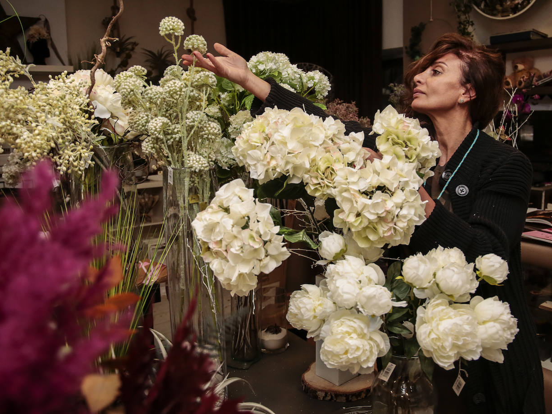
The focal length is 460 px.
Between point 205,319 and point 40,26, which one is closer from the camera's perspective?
point 205,319

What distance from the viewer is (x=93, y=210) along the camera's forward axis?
24 cm

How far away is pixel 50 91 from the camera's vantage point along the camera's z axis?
2.78ft

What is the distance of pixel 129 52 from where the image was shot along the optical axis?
4.82m

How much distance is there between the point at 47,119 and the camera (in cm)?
79

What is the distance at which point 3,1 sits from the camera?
159 inches

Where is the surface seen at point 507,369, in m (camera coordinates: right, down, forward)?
(0.57, 0.40, 1.15)

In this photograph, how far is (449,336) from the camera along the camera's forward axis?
559mm

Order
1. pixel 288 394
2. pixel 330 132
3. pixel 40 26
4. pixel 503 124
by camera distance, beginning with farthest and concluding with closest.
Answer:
pixel 40 26, pixel 503 124, pixel 288 394, pixel 330 132

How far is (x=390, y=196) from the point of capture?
648 millimetres

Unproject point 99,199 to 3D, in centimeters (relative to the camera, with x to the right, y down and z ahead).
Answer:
(-9, 0, 24)

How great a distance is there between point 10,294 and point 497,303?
1.85ft

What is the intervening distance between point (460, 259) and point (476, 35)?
446cm

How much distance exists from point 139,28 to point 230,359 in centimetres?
470

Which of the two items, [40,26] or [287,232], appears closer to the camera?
[287,232]

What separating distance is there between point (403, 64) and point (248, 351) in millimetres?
4876

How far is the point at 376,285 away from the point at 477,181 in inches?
32.9

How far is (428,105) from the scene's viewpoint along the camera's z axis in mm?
1427

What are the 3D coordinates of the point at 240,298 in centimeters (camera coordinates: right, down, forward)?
(-8, 22, 110)

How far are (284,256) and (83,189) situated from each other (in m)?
0.47

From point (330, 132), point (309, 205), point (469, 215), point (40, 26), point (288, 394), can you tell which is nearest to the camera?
point (330, 132)

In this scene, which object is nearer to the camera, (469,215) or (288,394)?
(288,394)

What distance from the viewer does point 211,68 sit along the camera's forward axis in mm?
1024
